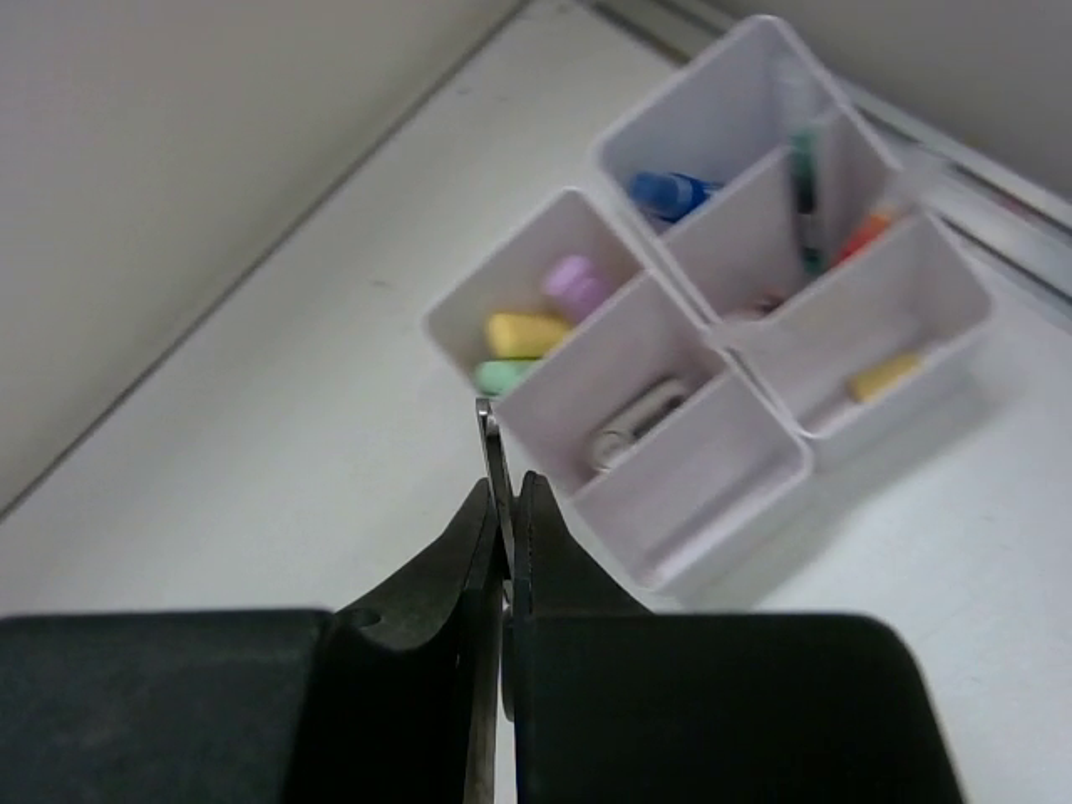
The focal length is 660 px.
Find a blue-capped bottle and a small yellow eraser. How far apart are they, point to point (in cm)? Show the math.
Blue-capped bottle: pixel (667, 196), depth ≈ 28.9 cm
Small yellow eraser: pixel (520, 335), depth ≈ 31.1 cm
Gap in the image plane ≈ 8.8 cm
Depth gap = 31.1 − 28.9 = 2.2 cm
Distance = √(gap in the image plane² + depth gap²) = √(8.8² + 2.2²) = 9.1 cm
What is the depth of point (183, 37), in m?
0.452
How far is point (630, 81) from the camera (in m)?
0.471
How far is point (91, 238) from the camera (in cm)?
51.1
